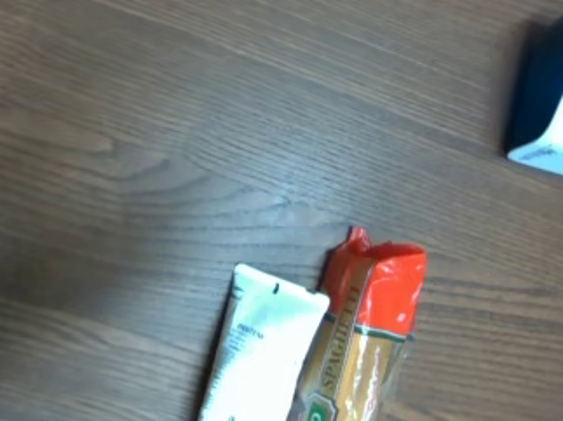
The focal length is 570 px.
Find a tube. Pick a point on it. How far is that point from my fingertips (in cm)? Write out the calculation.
Where the fingertips would meet: at (264, 407), depth ≈ 9.5 cm
Tube: at (276, 312), depth ≈ 38.7 cm
Forward = object depth − fingertip depth = 38.7 − 9.5 = 29.2 cm
Right of the fingertips ≈ 0.5 cm
Down from the fingertips ≈ 3.8 cm
Distance = √(forward² + right² + down²) = √(29.2² + 0.5² + 3.8²) = 29.5 cm
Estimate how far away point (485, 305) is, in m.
0.453
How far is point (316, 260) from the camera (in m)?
0.421
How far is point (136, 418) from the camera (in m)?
0.392
